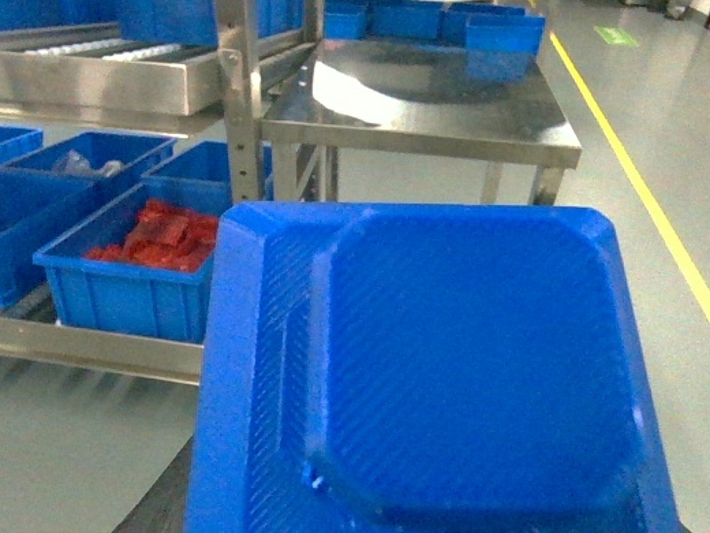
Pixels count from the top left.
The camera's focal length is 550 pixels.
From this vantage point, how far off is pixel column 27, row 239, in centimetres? Depth: 123 centimetres.
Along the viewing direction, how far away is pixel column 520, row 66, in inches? Estimated at 52 inches.
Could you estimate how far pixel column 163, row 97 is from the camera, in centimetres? Somewhere near 78 centimetres.
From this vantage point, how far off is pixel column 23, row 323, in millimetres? Somewhere near 1107 millimetres.
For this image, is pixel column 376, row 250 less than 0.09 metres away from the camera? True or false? true
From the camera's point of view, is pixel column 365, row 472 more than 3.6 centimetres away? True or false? true
